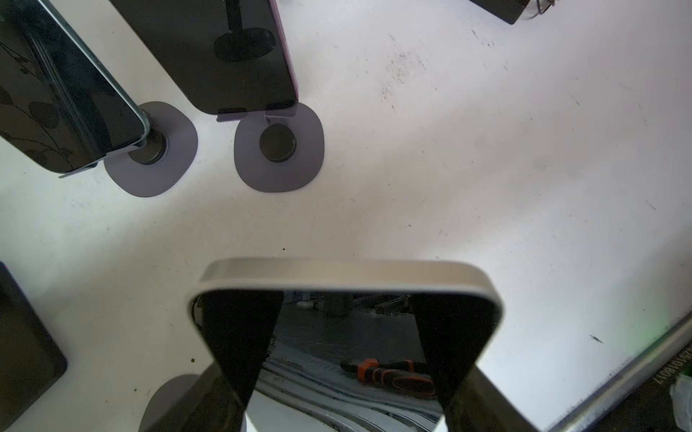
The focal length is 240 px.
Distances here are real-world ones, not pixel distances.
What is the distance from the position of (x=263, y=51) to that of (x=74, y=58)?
105 millimetres

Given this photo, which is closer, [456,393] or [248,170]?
[456,393]

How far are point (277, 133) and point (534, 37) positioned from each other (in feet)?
0.860

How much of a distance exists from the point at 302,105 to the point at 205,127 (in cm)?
9.2

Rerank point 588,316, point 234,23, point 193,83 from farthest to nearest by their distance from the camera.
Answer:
point 588,316
point 193,83
point 234,23

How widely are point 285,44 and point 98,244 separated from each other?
22.7 cm

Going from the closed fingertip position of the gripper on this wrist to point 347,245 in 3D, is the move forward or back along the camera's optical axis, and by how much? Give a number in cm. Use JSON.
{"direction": "forward", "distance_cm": 11.1}

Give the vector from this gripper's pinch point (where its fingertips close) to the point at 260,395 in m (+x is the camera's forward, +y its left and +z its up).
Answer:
(-0.010, 0.030, -0.009)

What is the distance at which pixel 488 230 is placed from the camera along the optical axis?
206mm

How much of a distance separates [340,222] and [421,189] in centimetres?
7.6

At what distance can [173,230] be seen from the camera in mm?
211

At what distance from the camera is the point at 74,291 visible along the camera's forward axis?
0.204 meters

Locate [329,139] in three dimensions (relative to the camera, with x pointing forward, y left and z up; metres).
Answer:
(0.221, 0.014, 0.064)

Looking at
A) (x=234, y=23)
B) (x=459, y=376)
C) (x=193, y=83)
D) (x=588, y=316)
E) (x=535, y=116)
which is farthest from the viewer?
(x=535, y=116)

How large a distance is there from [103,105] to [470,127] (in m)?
0.274

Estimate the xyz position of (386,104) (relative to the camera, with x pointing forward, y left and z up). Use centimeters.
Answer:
(22.6, -3.9, 9.7)

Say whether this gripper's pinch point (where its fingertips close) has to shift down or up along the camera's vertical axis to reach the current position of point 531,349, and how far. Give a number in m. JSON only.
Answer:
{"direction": "down", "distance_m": 0.050}

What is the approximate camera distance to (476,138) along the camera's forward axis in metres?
0.219

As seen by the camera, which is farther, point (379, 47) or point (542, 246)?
point (379, 47)

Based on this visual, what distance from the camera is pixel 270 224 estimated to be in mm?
210

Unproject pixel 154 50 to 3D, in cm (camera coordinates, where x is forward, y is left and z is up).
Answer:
(12.5, 9.9, 8.0)

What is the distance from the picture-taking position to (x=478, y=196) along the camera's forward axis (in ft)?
0.690

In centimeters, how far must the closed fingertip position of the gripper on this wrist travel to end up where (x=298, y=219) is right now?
13.0

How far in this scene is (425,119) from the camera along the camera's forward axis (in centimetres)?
22.2

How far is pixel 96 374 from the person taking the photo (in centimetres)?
19.3

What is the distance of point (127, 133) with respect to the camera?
0.161 meters

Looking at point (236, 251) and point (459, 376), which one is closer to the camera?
point (459, 376)
